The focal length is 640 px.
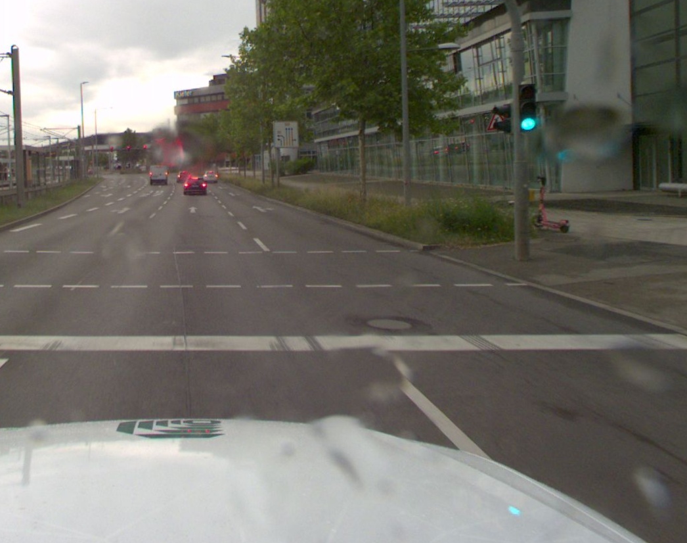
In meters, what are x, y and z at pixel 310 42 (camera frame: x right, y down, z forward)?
(-1.12, -7.63, 21.47)

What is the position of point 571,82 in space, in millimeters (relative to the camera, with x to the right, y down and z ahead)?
(9421, -8237, 30792)

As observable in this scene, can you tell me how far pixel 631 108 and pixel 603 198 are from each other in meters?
6.56

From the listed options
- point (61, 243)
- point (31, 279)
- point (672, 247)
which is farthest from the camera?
point (61, 243)

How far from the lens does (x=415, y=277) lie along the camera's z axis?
34.4 ft

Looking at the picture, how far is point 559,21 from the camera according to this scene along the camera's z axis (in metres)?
30.7

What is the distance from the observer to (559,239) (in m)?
14.6

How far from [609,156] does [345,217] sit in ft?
49.9

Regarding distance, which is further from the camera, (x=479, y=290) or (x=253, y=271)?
(x=253, y=271)

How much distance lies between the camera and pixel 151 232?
1721 centimetres

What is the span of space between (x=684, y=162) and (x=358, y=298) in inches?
1082

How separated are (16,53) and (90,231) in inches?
547

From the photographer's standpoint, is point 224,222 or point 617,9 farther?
point 617,9

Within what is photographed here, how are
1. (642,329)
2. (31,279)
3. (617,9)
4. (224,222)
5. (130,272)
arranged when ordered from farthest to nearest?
(617,9), (224,222), (130,272), (31,279), (642,329)

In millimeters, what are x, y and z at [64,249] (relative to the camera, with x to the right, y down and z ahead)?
(-5963, -359, 12837)

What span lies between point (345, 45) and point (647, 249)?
37.2 feet

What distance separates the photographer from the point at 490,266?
11778 mm

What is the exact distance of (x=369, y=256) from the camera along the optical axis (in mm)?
13056

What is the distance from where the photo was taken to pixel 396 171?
2050 inches

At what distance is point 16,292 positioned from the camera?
7.95 m

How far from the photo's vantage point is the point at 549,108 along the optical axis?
3262 centimetres

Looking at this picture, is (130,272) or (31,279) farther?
(130,272)

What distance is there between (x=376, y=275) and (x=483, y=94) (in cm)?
2794
